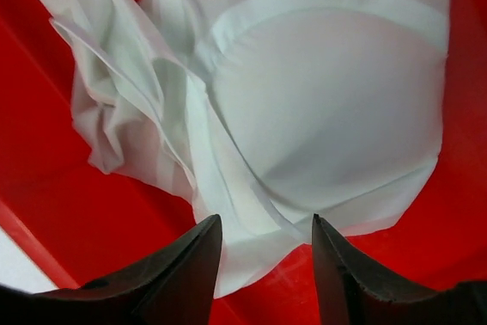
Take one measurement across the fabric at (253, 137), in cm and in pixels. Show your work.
True size ≈ 20.2 cm
Opposite edges: (83, 137), (441, 137)
Apparent size = 441 − 83 = 358 px
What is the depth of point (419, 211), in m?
0.212
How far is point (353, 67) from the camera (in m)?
0.166
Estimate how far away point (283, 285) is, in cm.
23.8
